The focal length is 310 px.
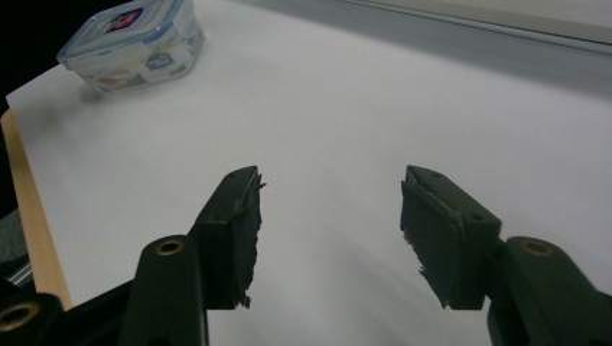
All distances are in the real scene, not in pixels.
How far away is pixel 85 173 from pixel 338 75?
0.220 m

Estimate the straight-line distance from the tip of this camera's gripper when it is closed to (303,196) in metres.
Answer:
0.076

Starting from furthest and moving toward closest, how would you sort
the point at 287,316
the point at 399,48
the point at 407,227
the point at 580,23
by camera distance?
1. the point at 399,48
2. the point at 580,23
3. the point at 287,316
4. the point at 407,227

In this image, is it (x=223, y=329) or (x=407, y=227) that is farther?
(x=223, y=329)

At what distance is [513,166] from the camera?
16.2 cm

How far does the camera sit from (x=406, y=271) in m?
0.147

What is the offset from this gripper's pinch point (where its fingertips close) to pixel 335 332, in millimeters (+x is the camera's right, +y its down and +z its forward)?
(5, 65, 28)

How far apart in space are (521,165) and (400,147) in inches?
2.45

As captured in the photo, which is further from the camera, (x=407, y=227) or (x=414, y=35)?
(x=414, y=35)

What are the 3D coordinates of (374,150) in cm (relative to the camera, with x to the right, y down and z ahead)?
(4.2, -1.3, 19.3)

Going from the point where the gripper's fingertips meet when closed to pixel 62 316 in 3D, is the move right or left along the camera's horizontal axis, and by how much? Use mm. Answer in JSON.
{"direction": "left", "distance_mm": 52}

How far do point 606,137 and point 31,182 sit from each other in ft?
1.333

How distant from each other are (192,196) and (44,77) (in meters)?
0.342

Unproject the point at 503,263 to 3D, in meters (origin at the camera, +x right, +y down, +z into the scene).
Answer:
(0.042, 0.019, 0.066)

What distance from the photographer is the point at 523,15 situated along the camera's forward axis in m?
0.203

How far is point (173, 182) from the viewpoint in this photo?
0.223m

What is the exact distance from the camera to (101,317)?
6.1 cm

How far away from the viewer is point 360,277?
0.497 feet

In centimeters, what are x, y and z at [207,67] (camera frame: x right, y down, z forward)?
(-9.5, -10.2, 30.2)

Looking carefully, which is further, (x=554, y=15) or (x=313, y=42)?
(x=313, y=42)

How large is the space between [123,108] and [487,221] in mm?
322

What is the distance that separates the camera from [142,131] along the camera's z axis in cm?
26.9

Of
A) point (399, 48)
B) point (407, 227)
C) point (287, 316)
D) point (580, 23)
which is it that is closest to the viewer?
point (407, 227)

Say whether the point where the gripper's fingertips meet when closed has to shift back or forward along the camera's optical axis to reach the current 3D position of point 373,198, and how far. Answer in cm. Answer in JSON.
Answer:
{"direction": "forward", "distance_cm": 6.2}

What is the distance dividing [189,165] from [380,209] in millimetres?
141

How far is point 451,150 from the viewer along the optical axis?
0.178 metres

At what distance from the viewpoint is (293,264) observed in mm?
164
